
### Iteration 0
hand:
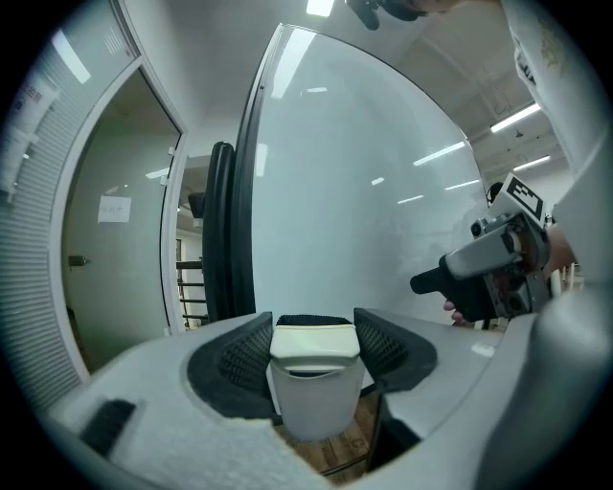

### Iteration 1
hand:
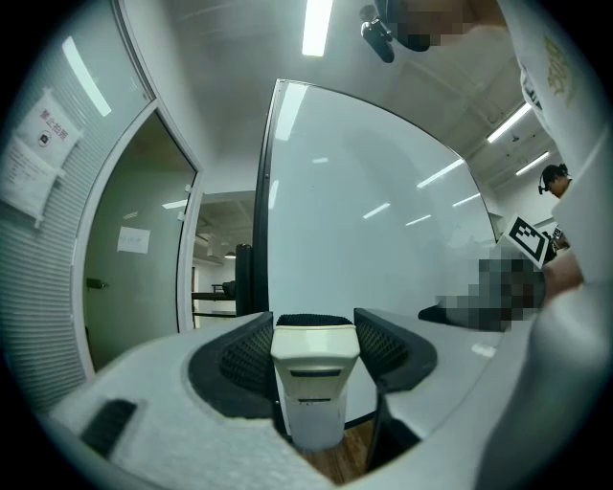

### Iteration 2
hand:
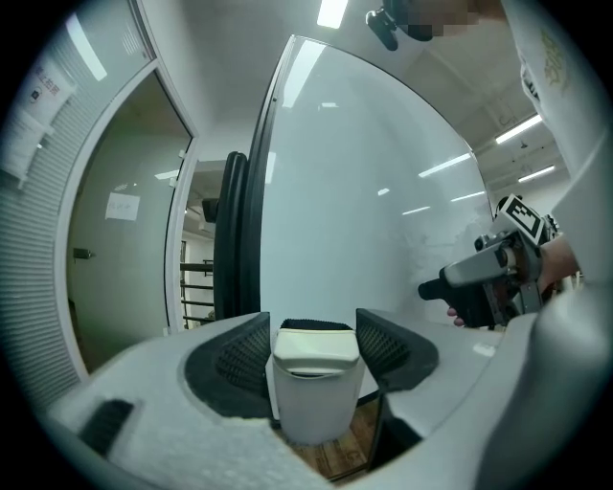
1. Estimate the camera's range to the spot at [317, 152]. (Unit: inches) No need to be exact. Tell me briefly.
About 6 in from the camera.
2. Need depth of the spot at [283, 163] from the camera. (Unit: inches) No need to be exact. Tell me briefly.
Close to 6 in.
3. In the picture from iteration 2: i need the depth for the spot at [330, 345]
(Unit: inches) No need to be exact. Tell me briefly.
Looks like 3 in.
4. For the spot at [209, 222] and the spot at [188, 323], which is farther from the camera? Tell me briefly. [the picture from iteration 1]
I think the spot at [209, 222].
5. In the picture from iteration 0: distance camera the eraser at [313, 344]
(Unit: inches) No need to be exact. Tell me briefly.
Its depth is about 3 in.
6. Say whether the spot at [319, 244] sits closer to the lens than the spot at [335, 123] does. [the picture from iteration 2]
Yes
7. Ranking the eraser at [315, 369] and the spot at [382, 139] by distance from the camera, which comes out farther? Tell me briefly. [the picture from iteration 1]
The spot at [382, 139], by depth.
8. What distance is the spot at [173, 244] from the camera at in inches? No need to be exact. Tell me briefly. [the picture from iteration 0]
Depth: 40 in.
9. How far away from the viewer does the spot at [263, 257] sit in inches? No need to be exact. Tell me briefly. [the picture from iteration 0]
Around 5 in.
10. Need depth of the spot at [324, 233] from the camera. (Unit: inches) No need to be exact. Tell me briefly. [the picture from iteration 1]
The spot at [324, 233] sits about 8 in away.
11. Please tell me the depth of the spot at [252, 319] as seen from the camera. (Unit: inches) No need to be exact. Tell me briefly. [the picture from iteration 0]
Around 3 in.
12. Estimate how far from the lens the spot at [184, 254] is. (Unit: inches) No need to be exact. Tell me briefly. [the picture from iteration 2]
Maybe 142 in.
